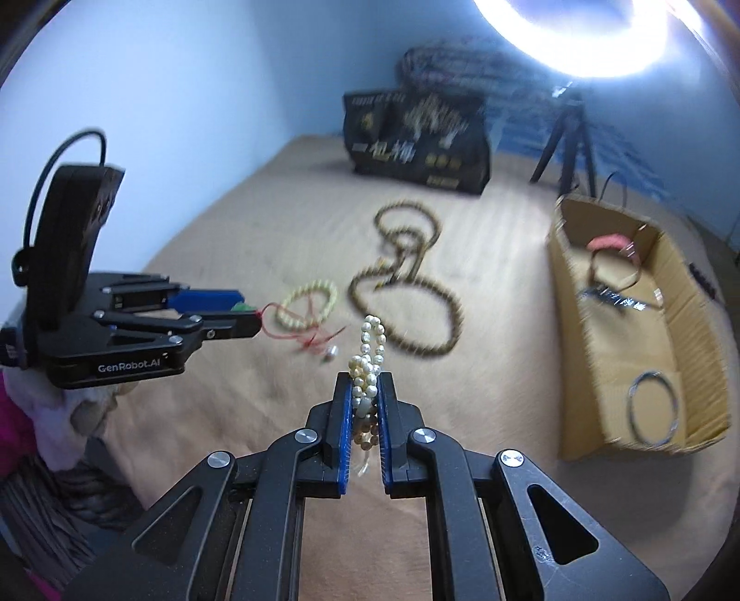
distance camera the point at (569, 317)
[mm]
185 mm.
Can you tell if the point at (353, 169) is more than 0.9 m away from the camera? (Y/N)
N.
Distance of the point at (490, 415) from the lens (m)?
0.182 m.
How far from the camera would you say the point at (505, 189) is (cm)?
37.3 cm.
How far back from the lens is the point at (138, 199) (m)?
0.359 m.
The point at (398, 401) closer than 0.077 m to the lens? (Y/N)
N.
